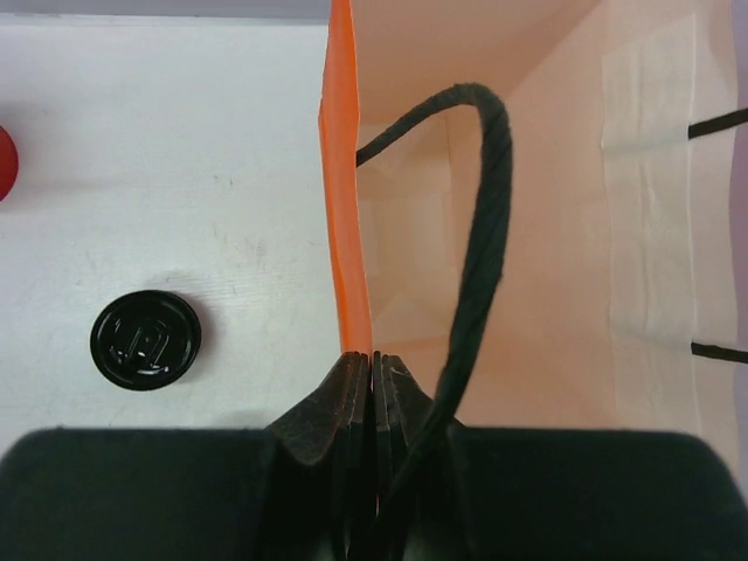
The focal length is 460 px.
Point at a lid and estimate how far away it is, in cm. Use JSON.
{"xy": [146, 333], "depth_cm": 42.5}
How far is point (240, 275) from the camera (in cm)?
47.8
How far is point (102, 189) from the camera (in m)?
0.464
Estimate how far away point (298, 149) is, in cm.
49.3
